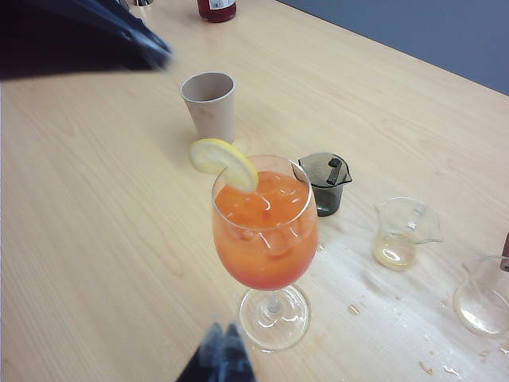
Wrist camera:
Relative to the end effector, the slice located at (224, 162) falls on the left.
The remaining forward travel before the fingers are even with the slice located at (224, 162) is fifteen centimetres.
Along the gripper's pointing direction, the goblet located at (266, 230) lies ahead of the fingertips by eleven centimetres.
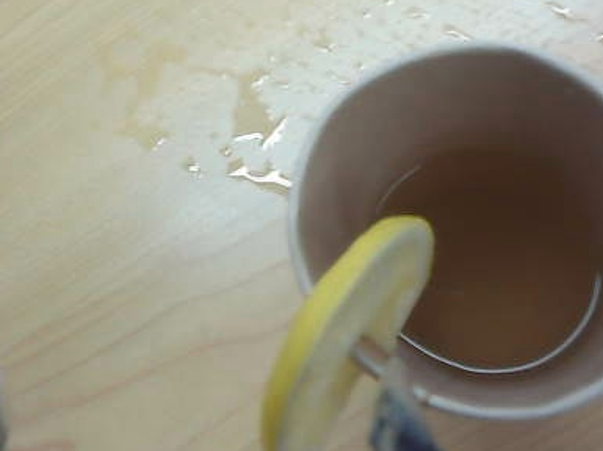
Relative to the end effector, the lemon slice located at (345, 359) falls on the right.
The remaining forward travel before the fingers are even with the lemon slice located at (345, 359) is three centimetres.
